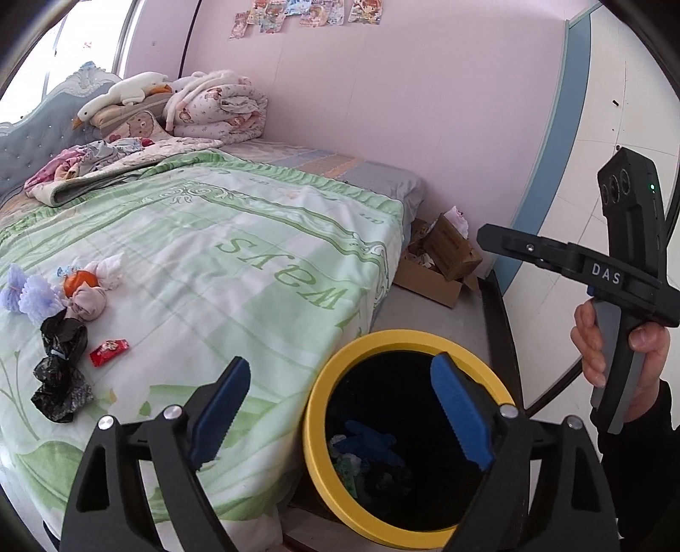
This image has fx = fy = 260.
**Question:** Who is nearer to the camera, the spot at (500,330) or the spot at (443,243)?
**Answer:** the spot at (500,330)

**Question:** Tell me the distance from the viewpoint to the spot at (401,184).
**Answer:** 41.4 inches

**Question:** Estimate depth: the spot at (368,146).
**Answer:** 58.1 inches

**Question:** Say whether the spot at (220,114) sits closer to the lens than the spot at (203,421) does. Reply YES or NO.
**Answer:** NO

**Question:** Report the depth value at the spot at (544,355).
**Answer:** 27.5 inches

